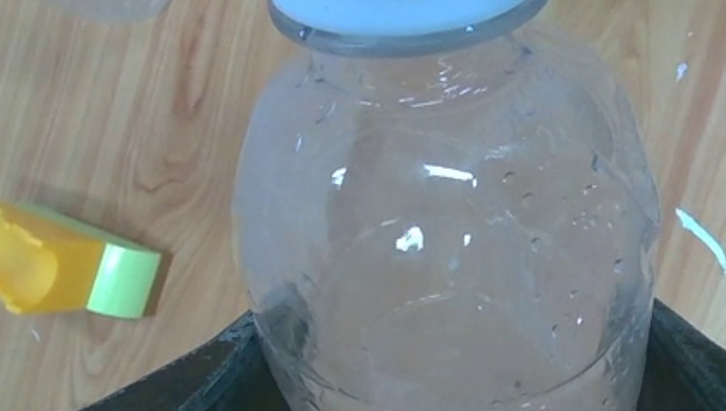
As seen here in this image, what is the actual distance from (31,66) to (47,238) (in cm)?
12.4

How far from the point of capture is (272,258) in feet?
0.316

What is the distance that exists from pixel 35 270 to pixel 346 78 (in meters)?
0.289

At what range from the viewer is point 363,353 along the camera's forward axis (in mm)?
91

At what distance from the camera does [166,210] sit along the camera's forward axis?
377mm

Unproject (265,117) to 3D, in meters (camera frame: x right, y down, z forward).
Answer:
(-0.012, -0.011, 0.095)

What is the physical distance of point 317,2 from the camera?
0.073 metres

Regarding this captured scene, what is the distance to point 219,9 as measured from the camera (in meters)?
0.374

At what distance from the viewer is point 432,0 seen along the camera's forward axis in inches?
2.74

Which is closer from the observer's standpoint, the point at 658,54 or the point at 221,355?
the point at 221,355

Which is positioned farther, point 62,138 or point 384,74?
point 62,138

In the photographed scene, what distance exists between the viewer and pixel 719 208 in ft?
0.941

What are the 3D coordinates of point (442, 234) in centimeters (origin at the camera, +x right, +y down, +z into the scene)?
(0.9, 0.3, 8.3)

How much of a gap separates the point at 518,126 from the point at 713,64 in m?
0.252

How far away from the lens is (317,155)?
0.283ft

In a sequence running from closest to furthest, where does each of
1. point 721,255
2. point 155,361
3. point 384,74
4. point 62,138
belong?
point 384,74 → point 721,255 → point 155,361 → point 62,138

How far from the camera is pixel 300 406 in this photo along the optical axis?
10.8cm

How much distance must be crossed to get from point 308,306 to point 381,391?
1.4 cm

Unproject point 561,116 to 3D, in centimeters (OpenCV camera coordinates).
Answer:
(2.3, -1.0, 8.2)

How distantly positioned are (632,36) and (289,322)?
0.839ft

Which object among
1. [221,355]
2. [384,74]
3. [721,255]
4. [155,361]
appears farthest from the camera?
[155,361]

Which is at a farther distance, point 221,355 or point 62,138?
point 62,138
